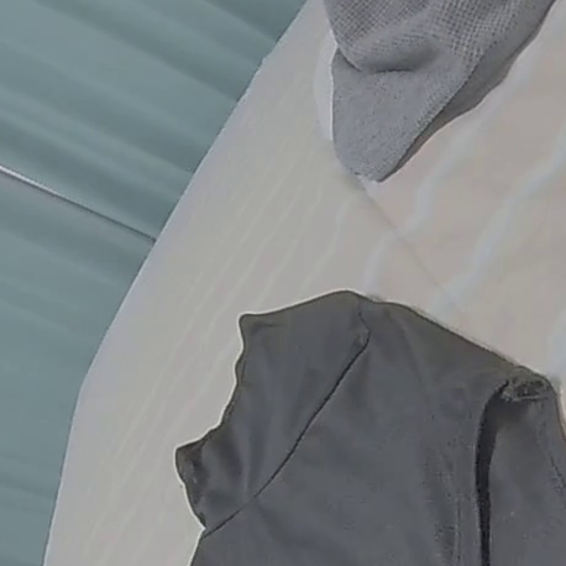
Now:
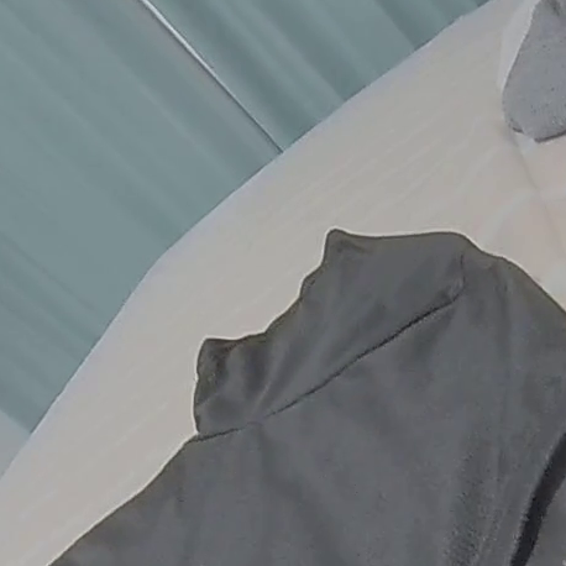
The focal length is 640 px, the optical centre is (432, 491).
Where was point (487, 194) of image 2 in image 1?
[357, 243]
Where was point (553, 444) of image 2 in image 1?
[475, 436]
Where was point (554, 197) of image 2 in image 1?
[410, 230]
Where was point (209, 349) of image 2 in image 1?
[182, 455]
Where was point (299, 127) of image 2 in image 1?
[160, 212]
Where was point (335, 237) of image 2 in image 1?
[246, 322]
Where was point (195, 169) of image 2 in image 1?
[80, 290]
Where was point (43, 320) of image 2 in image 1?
out of view
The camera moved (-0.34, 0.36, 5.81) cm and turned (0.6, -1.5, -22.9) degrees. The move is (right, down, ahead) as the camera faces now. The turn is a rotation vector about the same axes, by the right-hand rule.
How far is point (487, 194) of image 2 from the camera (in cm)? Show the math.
In image 1: (357, 243)
Lens distortion: too large to triangulate
Estimated depth ≈ 30.5 cm
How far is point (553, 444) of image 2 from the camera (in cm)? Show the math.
In image 1: (475, 436)
Lens distortion: small
Without the rotation = (475, 436) rotated by (-0.6, 1.5, 22.9) degrees = (508, 467)
Disparity in x = 508 - 553 = -45 px
Pixels from centre = 508 - 432 = 76 px
Depth = (focal length · move right - pixels from centre · move ahead) / disparity = (640 · (-0.34) - 76 · 5.81) / (-45) = (-217.6 - 441.56) / (-45) = -659.16 / (-45) = 14.6 cm
